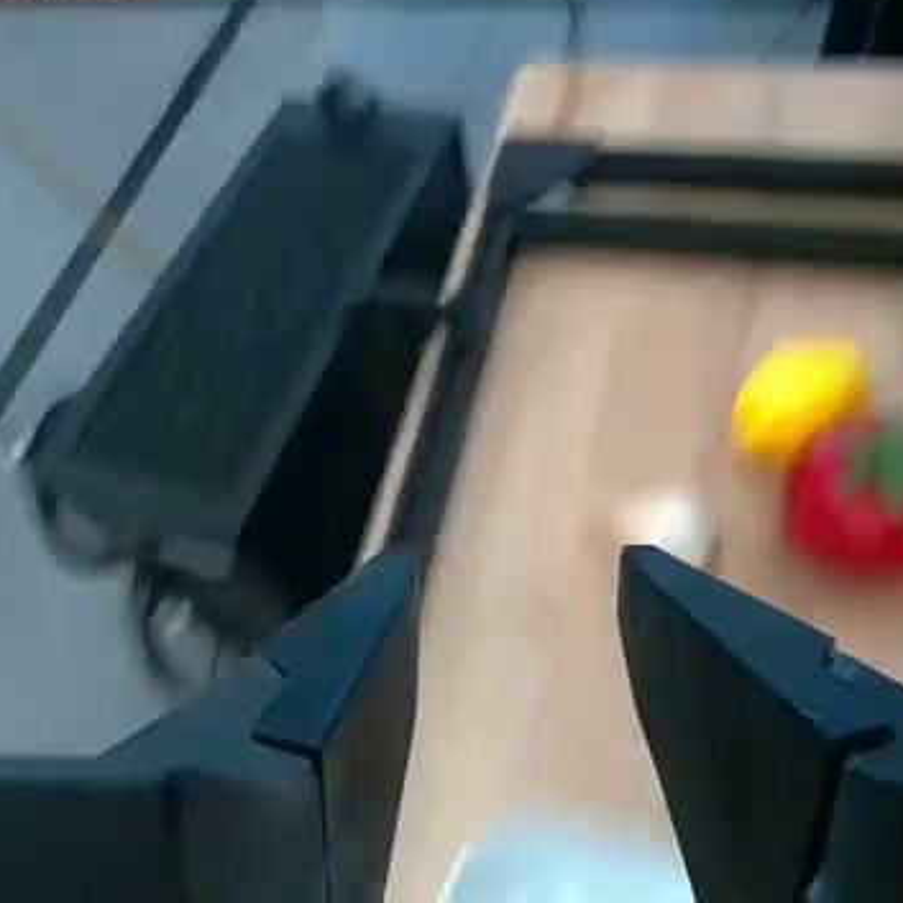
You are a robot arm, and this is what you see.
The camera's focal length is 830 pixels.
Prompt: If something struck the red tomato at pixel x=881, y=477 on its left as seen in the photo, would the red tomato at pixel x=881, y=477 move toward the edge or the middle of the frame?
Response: the edge

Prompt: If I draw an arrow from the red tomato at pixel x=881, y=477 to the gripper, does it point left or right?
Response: left

